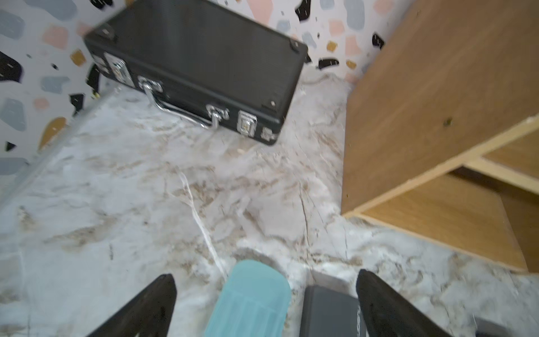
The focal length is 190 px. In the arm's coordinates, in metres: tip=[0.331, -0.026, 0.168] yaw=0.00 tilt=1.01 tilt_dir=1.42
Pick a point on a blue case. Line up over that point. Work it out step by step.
Blue case: pixel (250, 303)
Going straight down, the gripper lands at: (238, 288)
Error right in the picture ≈ 0.015 m
Error up in the picture ≈ -0.014 m
Picture right, in the arm's axes = (cos(yaw), sin(yaw)) = (cos(0.00), sin(0.00)) = (1.000, 0.000)
Picture up, in the arm's axes = (-sin(yaw), cos(yaw)) = (0.000, 1.000)
Move = error right · picture right + error up · picture up = 0.015 · (1.000, 0.000) + (-0.014) · (0.000, 1.000) = (0.015, -0.014) m
Goal = tip + move = (0.331, -0.026) + (0.015, -0.014) = (0.346, -0.040) m
Length of the move = √(0.015² + (-0.014)²) = 0.021 m
Lined up before moving (within 0.02 m)? 0.021 ≥ 0.02, so no
